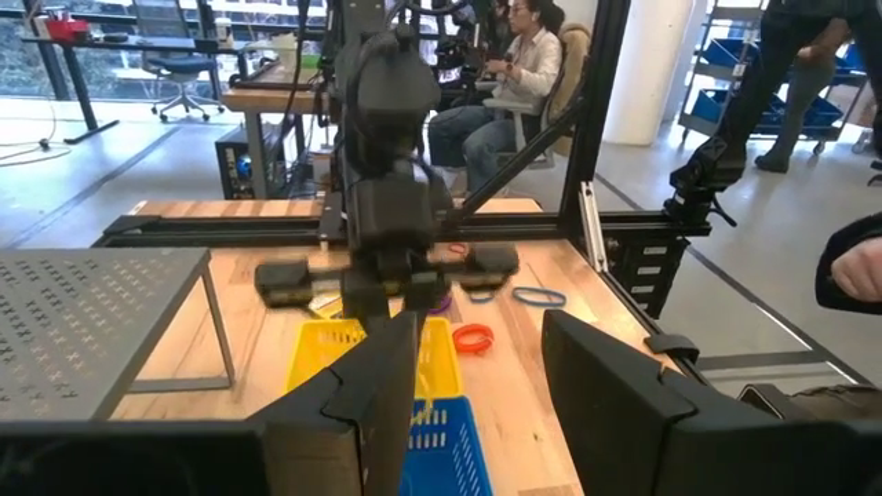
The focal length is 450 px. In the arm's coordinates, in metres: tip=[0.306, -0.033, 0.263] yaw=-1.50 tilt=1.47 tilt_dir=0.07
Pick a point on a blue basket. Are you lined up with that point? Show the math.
Blue basket: at (445, 469)
Spot straight below the gripper: below the picture
Offset right in the picture ≈ 0.001 m
Offset up in the picture ≈ 0.169 m
Picture right, in the arm's axes = (cos(yaw), sin(yaw)) = (cos(-1.50), sin(-1.50)) = (0.071, -0.997)
Picture up, in the arm's axes = (-sin(yaw), cos(yaw)) = (0.997, 0.071)
Move = offset right × picture right + offset up × picture up = 0.001 × (0.071, -0.997) + 0.169 × (0.997, 0.071) = (0.169, 0.011) m
Target = tip + move = (0.306, -0.033) + (0.169, 0.011) = (0.475, -0.022) m
Distance to move = √(0.169² + 0.011²) = 0.169 m
Lined up (within 0.02 m)? 0.169 ≥ 0.02, so no
